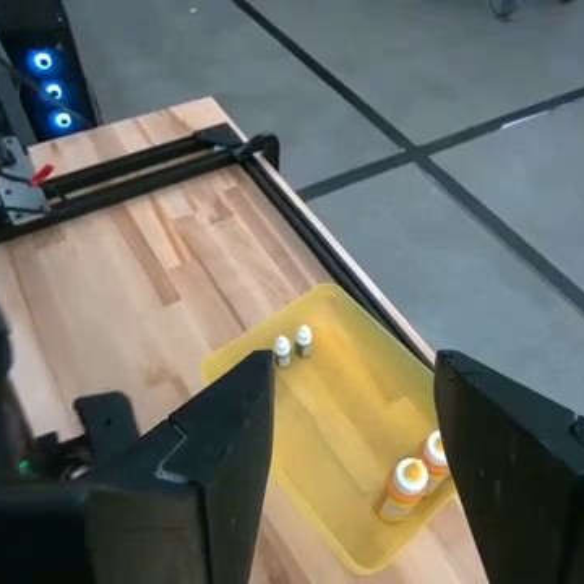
Q1. Work out how far left or right the bottle at (409, 477) is from the claw. I need it in mm. Use a full sentence.
A1. The off-center distance of the bottle at (409, 477) from the gripper centerline is 69 mm right.

Q2. Along the approach axis only, how far from the fingertips to the bottle at (409, 477) in mm? Use a full sentence.
A2. The forward distance from the fingertips along the gripper's axis to the bottle at (409, 477) is 259 mm.

